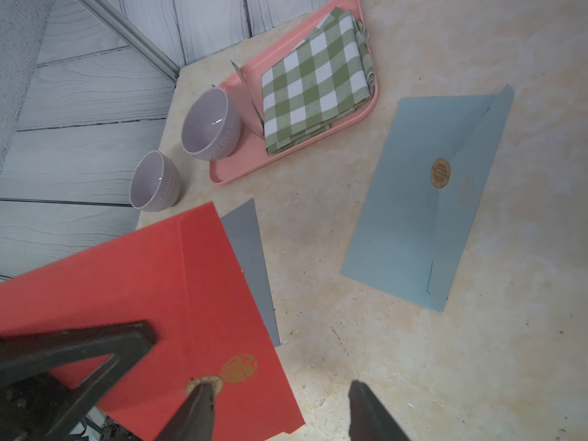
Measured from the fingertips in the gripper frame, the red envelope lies 54 mm left, 24 mm up and 33 mm forward.
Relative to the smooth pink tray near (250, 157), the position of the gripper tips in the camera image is lower.
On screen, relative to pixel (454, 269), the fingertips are lower.
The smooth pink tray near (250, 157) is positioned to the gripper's left.
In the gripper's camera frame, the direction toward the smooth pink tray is up.
